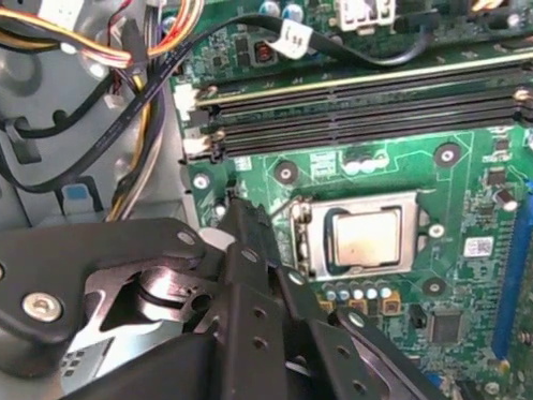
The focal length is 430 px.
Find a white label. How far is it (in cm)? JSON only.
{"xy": [476, 247], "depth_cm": 21.9}
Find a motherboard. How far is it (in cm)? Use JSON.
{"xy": [402, 179], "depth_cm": 20.8}
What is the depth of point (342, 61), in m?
0.178
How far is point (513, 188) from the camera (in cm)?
20.1
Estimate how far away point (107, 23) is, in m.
0.192
